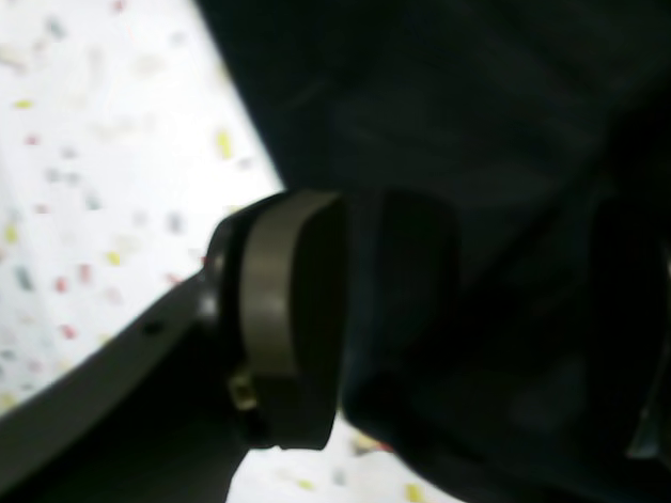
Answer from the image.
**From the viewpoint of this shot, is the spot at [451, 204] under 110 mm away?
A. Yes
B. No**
B

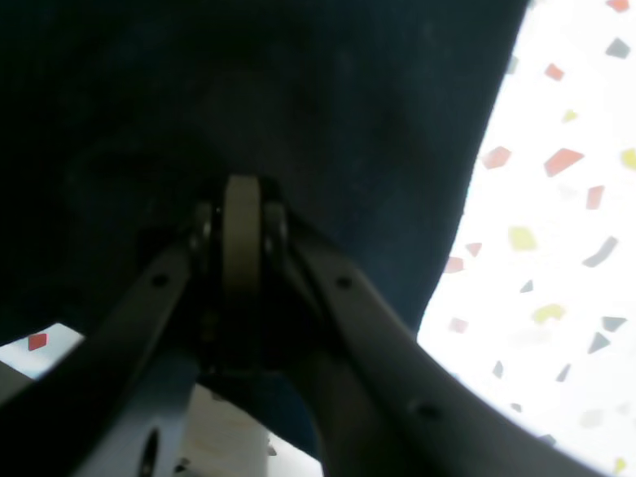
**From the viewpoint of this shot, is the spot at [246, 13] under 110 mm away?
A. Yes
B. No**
B

